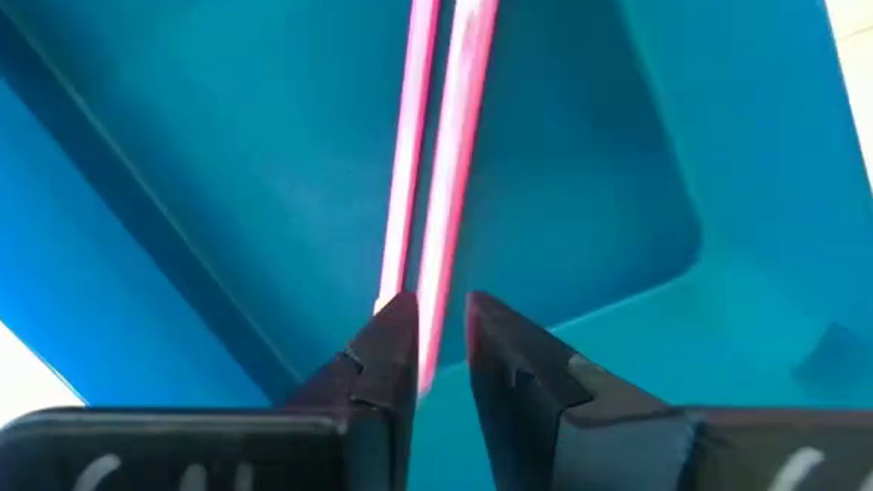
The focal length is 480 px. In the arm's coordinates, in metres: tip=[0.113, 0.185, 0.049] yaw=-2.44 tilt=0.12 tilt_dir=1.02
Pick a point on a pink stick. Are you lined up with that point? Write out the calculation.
Pink stick: pixel (466, 75)
Where the gripper would land: (456, 222)
Gap right in the picture ≈ 0.002 m
Gap up in the picture ≈ 0.049 m
Picture right, in the arm's axes = (cos(yaw), sin(yaw)) = (cos(-2.44), sin(-2.44)) = (-0.764, -0.645)
Picture up, in the arm's axes = (-sin(yaw), cos(yaw)) = (0.645, -0.764)
Move = gap right * picture right + gap up * picture up = 0.002 * (-0.764, -0.645) + 0.049 * (0.645, -0.764) = (0.030, -0.039) m
Goal = tip + move = (0.113, 0.185) + (0.030, -0.039) = (0.143, 0.146) m
Distance to move = sqrt(0.030^2 + (-0.039)^2) = 0.049 m
Lined up (within 0.02 m)? 0.049 >= 0.02, so no
